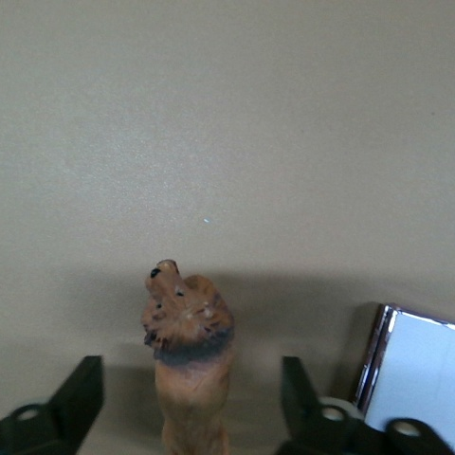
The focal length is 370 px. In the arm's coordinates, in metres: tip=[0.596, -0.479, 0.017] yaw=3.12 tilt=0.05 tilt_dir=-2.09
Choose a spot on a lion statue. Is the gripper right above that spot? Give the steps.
Lion statue: pixel (189, 354)
Where the gripper would land: (192, 370)
Offset right in the picture ~ 0.001 m
Offset up in the picture ~ 0.022 m
Picture right, in the arm's axes = (cos(yaw), sin(yaw)) = (cos(3.12), sin(3.12)) = (-1.000, 0.022)
Picture up, in the arm's axes = (-sin(yaw), cos(yaw)) = (-0.022, -1.000)
Move = offset right * picture right + offset up * picture up = 0.001 * (-1.000, 0.022) + 0.022 * (-0.022, -1.000) = (-0.001, -0.022) m
Target = tip + move = (0.596, -0.479) + (-0.001, -0.022) = (0.595, -0.501) m
Distance to move = sqrt((-0.001)**2 + (-0.022)**2) = 0.022 m
Lined up (within 0.02 m)? 0.022 >= 0.02, so no
